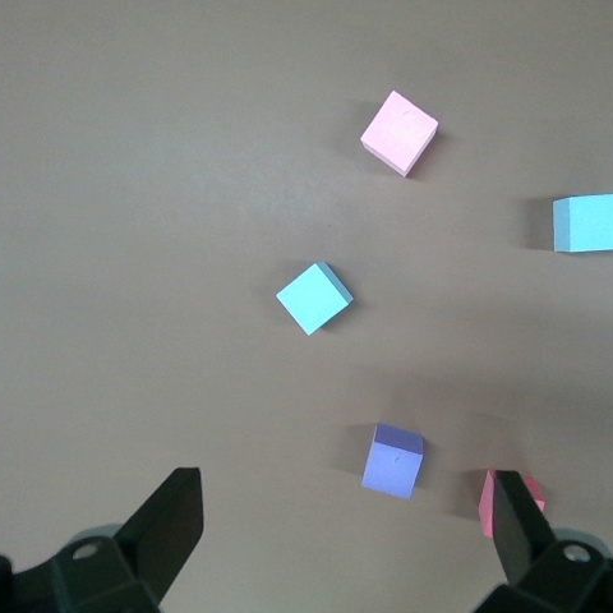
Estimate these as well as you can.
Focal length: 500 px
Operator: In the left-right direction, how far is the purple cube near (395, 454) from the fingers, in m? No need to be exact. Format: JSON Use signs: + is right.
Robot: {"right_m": 0.03}
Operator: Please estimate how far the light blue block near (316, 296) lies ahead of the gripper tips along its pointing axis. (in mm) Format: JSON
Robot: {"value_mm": 405}
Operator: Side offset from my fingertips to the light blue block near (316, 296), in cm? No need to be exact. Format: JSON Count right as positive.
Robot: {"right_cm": -6}
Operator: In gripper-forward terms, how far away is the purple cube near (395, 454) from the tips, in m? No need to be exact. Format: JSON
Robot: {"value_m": 0.41}
